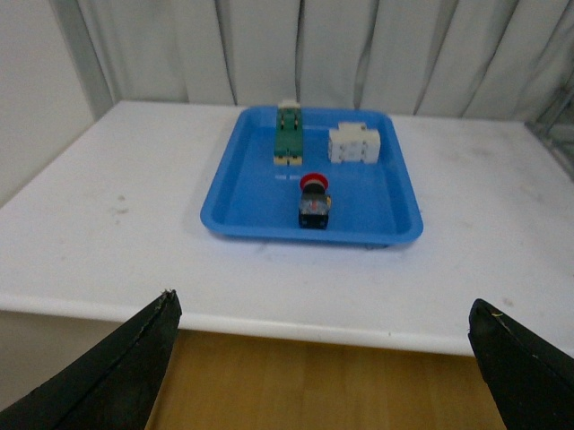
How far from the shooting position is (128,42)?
0.626 metres

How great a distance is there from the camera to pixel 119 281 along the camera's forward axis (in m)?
0.399

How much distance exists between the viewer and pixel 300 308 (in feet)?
1.220

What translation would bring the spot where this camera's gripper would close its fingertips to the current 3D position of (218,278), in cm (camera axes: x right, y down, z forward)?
(-8.6, 4.4, 30.0)

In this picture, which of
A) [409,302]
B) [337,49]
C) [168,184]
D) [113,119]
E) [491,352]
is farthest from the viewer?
[113,119]

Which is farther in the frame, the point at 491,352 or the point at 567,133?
the point at 567,133

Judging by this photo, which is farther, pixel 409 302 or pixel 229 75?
pixel 229 75

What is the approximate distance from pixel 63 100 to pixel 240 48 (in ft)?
1.027

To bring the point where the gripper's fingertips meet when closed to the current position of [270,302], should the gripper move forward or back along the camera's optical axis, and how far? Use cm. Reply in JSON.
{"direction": "forward", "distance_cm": 27.6}

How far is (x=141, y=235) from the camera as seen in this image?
45.2 centimetres

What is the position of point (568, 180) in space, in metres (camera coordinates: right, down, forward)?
(0.428, -0.061, 0.540)

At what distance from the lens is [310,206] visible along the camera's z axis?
17.23 inches

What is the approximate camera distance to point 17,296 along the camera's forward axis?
0.385m

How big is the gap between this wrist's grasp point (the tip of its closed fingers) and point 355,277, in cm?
31.2

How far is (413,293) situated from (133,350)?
1.176 feet

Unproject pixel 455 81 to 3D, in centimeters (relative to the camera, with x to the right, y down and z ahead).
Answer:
(29.7, -24.6, 62.6)

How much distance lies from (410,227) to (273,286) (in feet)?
0.576

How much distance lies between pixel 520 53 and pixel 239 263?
0.564 m

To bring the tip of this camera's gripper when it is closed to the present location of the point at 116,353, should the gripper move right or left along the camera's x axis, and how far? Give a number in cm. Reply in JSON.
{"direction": "left", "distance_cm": 4.4}

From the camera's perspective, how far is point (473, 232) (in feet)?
1.500

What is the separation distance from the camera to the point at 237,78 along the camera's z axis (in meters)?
0.649

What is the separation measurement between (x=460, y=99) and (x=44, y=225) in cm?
70.2

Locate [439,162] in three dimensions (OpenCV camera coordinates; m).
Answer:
(0.244, -0.093, 0.573)

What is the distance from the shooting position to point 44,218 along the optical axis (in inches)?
18.84

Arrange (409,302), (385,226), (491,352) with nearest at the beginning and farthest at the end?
(491,352) → (409,302) → (385,226)

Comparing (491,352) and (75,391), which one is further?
(491,352)

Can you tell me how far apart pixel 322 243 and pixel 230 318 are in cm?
14.7
